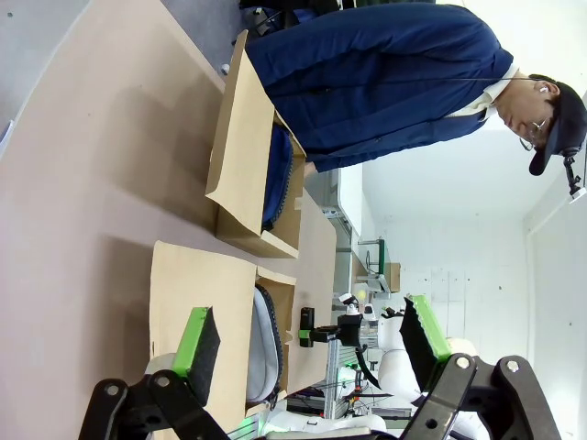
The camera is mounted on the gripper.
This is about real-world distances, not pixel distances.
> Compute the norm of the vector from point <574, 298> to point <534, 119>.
2707 mm
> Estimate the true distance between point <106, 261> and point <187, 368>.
305 mm
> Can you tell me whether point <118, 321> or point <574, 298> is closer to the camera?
point <118, 321>
